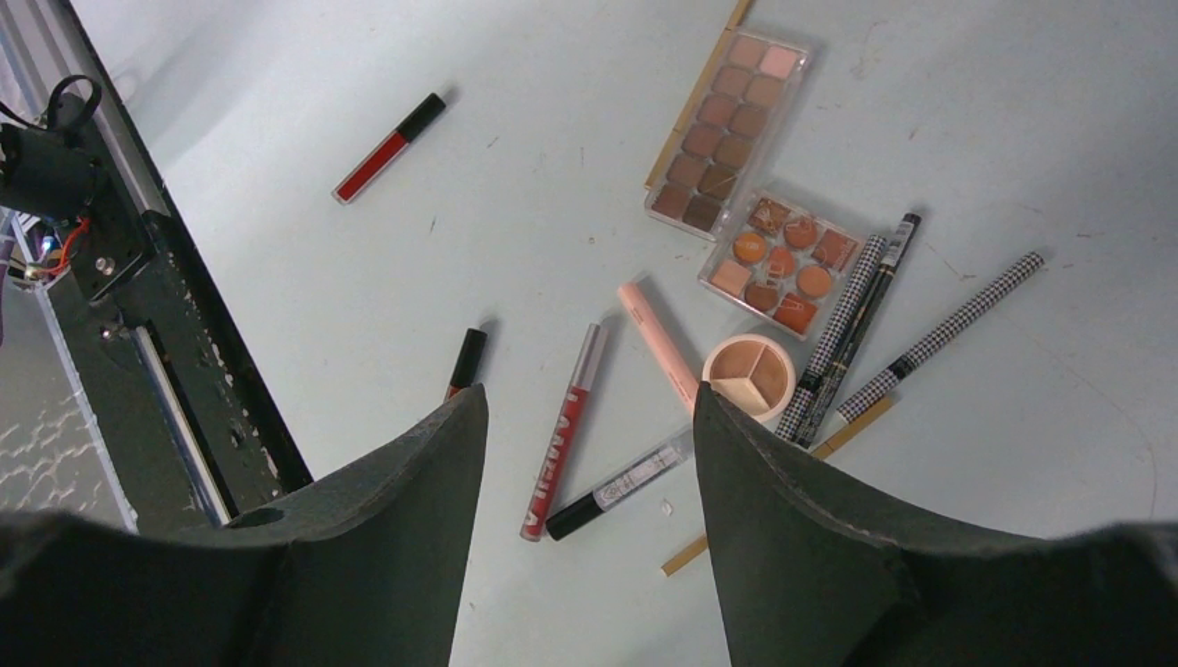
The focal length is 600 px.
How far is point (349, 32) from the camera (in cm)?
46.5
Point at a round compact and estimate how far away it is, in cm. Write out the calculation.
Pixel: (750, 374)
Opposite edges: (718, 347), (790, 398)
Apparent span = √((790 - 718)² + (398 - 347)²) = 88 px
Real span ≈ 4.6 cm
Distance = focal length × real span / apparent span = 600 × 4.6 / 88 = 31.4 cm
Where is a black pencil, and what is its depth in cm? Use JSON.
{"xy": [898, 246], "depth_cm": 32.5}
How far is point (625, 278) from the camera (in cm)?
37.0
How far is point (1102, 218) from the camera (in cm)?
30.7
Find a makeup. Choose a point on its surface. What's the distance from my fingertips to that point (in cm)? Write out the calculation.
Where the fingertips would meet: pixel (587, 402), depth ≈ 14.9 cm
Makeup: pixel (595, 336), depth ≈ 36.0 cm
Forward = object depth - fingertip depth = 36.0 - 14.9 = 21.1 cm
Right of the fingertips ≈ 0.2 cm
Down from the fingertips ≈ -1.5 cm
Straight-line distance = √(forward² + right² + down²) = √(21.1² + 0.2² + (-1.5)²) = 21.2 cm
